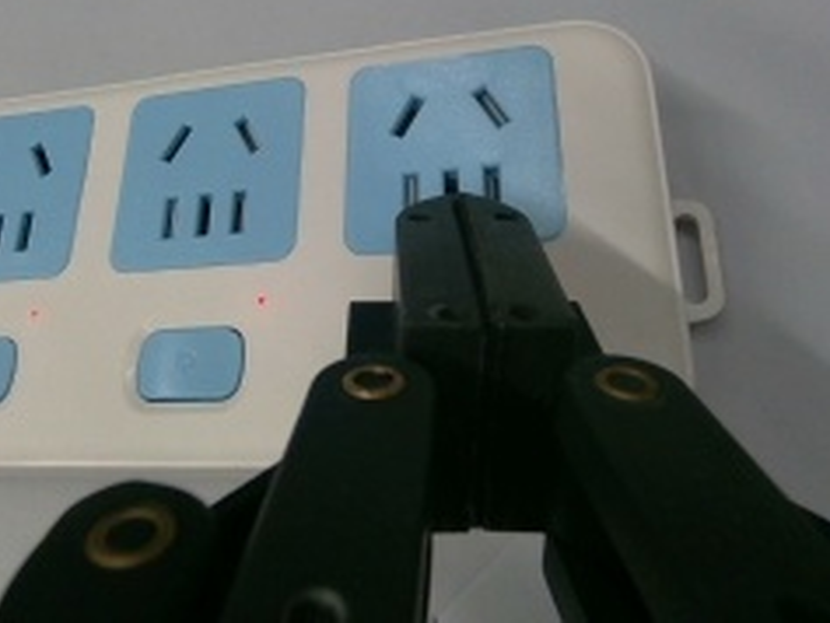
> Tell me how far into the scene the blue button seen at x=190, y=369 sits, measured from the camera.
119 mm.
> how wide would u say the blue button seen at x=190, y=369 is
11 mm.
> The power strip seen at x=85, y=260 from the blue button seen at x=190, y=369, distance?
30 mm.
